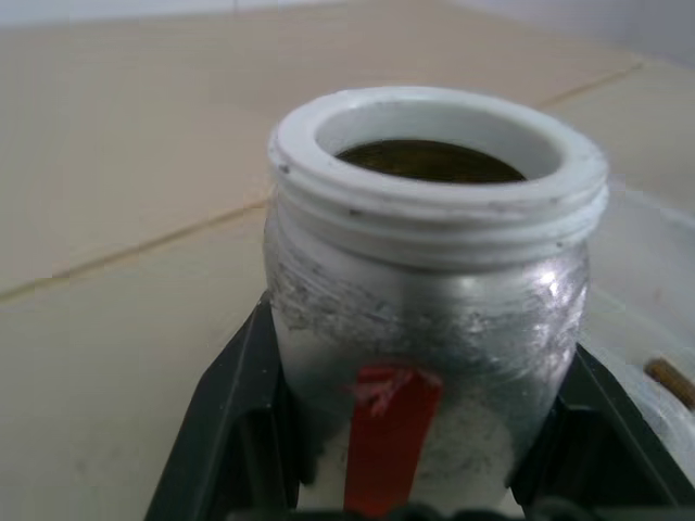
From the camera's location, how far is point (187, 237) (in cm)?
20.0

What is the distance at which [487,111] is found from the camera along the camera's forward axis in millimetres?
62

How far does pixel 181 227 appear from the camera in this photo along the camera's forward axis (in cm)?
20.6

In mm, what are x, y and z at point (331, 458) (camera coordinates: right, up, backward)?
(-2, -29, -63)

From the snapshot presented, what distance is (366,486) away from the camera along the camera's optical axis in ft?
0.206

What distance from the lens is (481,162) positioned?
0.066 m

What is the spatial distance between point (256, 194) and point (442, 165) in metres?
0.178

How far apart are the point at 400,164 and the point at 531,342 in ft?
0.108

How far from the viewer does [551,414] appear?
2.46 inches

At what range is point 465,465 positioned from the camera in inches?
2.35

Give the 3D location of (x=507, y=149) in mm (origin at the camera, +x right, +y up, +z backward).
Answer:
(24, 17, -63)

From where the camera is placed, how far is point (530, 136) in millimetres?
60

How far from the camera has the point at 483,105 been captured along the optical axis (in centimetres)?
6.3

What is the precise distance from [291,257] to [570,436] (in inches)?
1.87

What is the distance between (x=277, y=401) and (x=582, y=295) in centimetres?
4.7

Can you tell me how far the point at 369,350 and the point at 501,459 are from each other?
27 mm

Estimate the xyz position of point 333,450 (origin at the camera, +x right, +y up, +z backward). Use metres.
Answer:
(-0.002, -0.027, -0.062)

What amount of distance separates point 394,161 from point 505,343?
0.032 m
